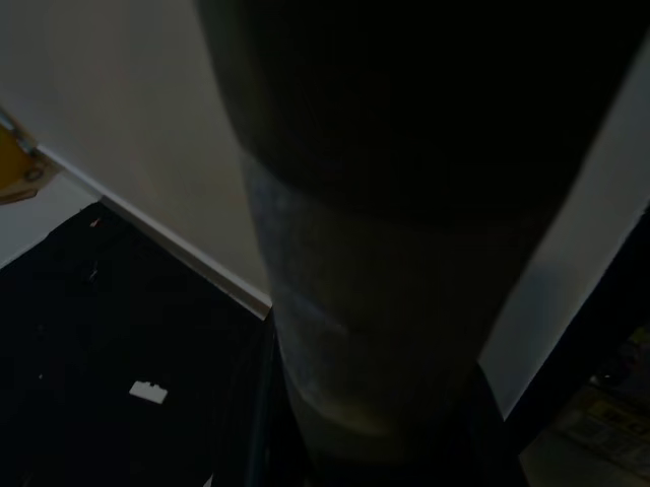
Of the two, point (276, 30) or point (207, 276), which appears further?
point (207, 276)

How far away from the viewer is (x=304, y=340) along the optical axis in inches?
2.44

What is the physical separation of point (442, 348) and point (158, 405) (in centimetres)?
75.3

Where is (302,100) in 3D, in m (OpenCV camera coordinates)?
(-0.003, -0.016, 0.047)

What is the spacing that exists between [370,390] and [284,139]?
0.04 meters

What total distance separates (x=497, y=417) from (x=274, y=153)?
54mm

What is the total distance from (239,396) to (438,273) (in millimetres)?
37

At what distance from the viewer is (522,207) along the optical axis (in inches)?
1.96

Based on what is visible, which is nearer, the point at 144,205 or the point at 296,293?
the point at 296,293

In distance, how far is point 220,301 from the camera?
0.80m

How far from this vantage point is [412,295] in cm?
5.4

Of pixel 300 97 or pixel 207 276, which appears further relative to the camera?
pixel 207 276

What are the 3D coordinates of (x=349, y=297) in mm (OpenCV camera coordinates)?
(3, 7, 55)

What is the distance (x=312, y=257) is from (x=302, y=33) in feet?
0.09

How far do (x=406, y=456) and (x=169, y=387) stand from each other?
2.429 feet

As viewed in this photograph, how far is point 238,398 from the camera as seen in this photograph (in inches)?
2.54

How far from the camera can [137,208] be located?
88.9 centimetres

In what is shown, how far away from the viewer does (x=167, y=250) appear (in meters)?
0.89

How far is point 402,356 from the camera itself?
5.8cm

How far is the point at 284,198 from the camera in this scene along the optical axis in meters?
0.05

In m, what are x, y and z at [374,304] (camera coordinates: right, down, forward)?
(0.006, 0.008, 0.055)
